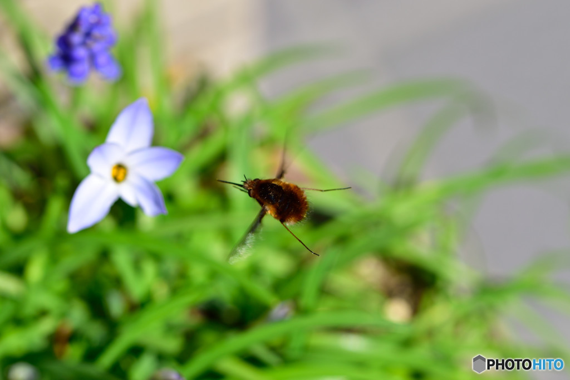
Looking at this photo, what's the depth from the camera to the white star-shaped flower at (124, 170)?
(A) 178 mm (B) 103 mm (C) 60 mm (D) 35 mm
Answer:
A
